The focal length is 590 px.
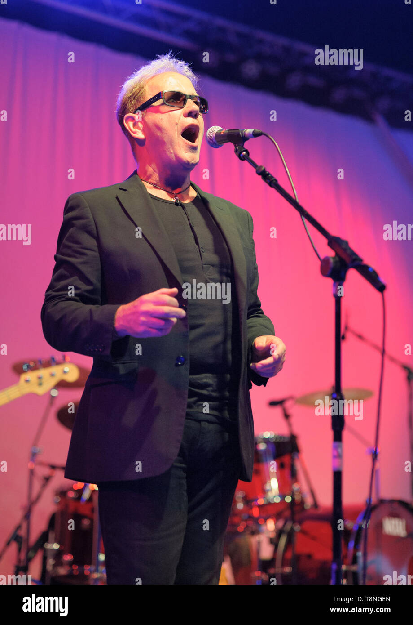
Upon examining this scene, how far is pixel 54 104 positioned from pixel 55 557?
135 inches

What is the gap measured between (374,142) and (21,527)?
4516 millimetres

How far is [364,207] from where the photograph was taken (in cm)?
555

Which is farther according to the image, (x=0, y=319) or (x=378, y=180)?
(x=378, y=180)

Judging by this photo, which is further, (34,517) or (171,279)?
(34,517)

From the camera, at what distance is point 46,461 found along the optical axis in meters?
4.55

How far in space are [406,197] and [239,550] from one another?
3.56 meters

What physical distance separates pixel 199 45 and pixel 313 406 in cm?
320

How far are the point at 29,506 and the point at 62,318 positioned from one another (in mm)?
2900

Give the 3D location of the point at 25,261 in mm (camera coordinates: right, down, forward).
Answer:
(-1387, -388, 4504)

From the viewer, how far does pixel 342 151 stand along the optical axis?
550 centimetres

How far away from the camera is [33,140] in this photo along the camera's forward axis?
4508 millimetres

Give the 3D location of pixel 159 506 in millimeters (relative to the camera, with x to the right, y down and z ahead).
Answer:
(-121, 500, 1513)

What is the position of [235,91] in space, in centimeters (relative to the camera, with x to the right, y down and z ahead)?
(26, -195, 518)

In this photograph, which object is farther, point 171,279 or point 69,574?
point 69,574

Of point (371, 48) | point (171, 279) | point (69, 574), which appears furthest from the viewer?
point (371, 48)

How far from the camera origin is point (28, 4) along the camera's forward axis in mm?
4570

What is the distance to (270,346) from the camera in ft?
5.57

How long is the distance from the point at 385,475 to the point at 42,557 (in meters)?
3.11

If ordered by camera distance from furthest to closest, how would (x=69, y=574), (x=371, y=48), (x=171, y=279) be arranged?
(x=371, y=48)
(x=69, y=574)
(x=171, y=279)

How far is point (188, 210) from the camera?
6.31ft

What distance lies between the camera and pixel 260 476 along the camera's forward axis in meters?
4.68

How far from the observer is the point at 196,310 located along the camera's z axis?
5.58 ft
